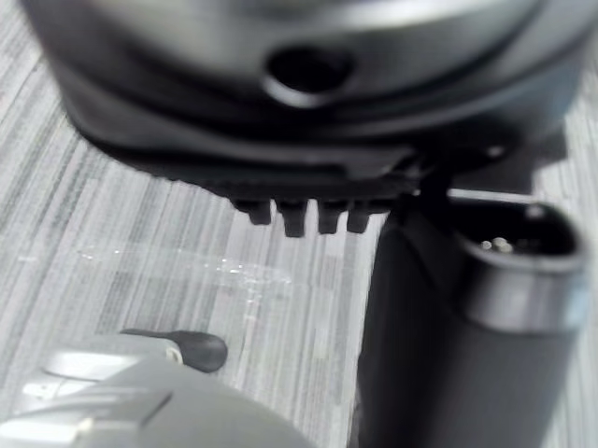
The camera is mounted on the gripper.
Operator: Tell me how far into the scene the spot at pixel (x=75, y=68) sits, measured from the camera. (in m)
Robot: 0.039
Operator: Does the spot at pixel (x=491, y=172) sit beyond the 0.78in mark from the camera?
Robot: Yes.
